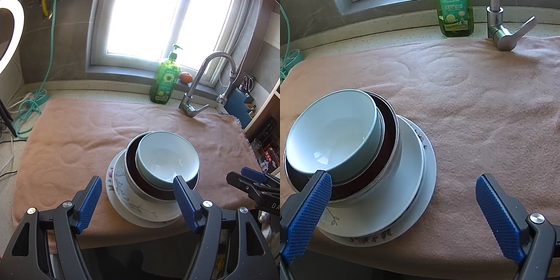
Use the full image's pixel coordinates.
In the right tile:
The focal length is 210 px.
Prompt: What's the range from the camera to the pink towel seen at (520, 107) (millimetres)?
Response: 307 mm.

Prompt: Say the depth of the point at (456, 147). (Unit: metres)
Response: 0.30 m.

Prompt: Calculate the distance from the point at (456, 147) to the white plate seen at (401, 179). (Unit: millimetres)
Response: 102 mm.

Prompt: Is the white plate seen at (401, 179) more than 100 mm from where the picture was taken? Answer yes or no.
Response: Yes.

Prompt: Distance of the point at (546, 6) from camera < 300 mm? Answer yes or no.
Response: No.

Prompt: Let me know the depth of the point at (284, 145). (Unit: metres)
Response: 0.37 m.

